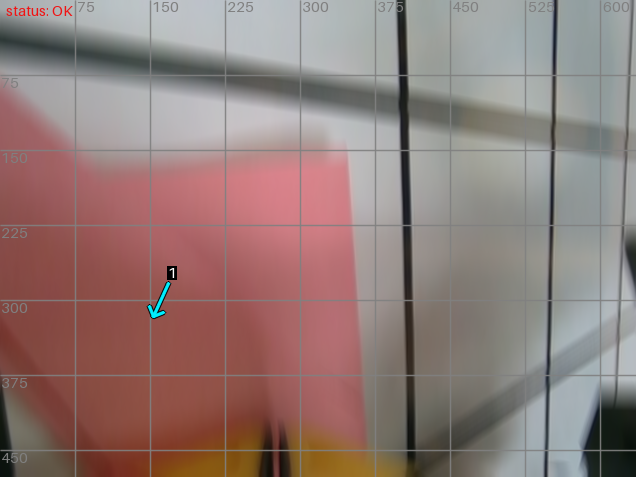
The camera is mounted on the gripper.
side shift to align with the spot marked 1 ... 2.0 centimetres to the left
